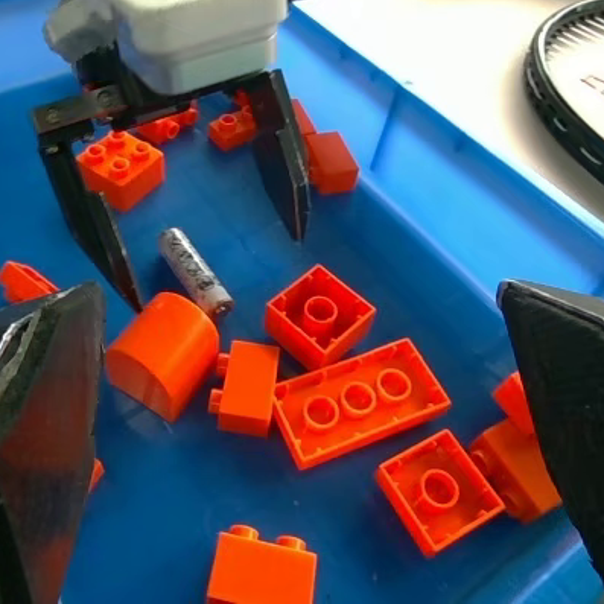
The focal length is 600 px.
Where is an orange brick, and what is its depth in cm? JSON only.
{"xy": [120, 166], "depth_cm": 27.9}
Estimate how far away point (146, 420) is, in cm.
21.7
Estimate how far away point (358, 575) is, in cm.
18.4
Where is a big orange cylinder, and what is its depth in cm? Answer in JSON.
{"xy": [160, 359], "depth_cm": 20.4}
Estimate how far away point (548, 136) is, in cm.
34.4
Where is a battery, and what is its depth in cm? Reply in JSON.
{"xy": [177, 250], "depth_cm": 25.7}
